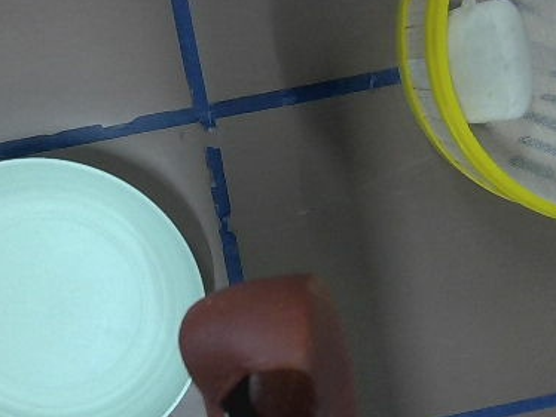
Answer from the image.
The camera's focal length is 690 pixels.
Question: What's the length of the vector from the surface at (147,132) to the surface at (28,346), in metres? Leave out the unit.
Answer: 0.158

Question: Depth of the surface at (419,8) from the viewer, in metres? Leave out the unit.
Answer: 0.385

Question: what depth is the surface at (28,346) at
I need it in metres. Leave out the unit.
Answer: 0.432

